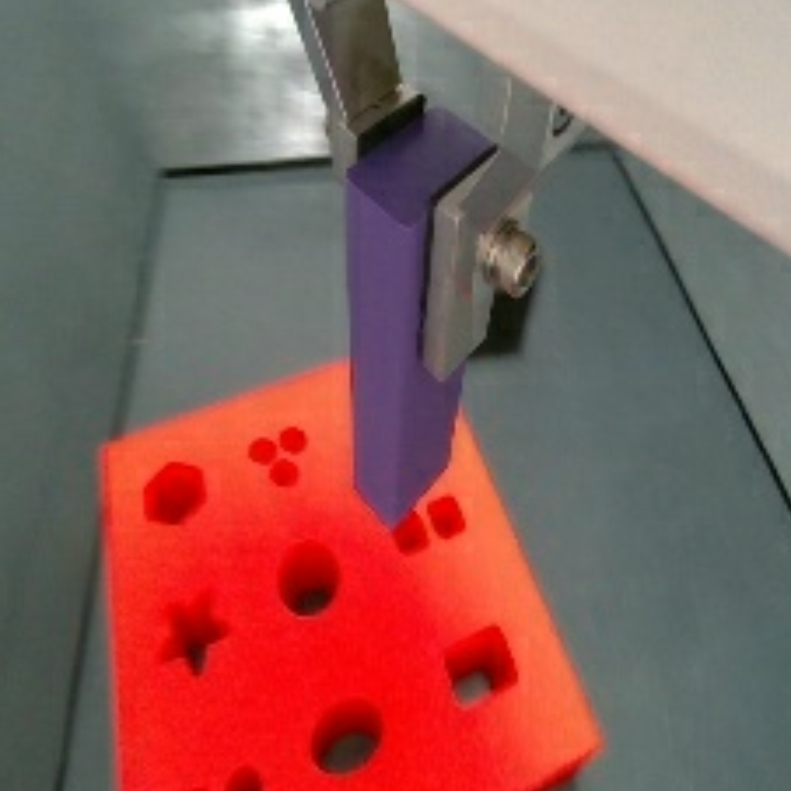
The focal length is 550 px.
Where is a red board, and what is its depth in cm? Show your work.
Location: (299, 677)
Edge pixels: (114, 625), (544, 603)
Size in the image = √((544 - 114)² + (625 - 603)²) = 431 px
Real size ≈ 23.7 cm
Depth = focal length · real size / size in the image = 550 · 23.7 / 431 = 30.2 cm
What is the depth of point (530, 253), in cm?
11.3
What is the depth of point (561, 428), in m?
0.429
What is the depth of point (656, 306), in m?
0.498
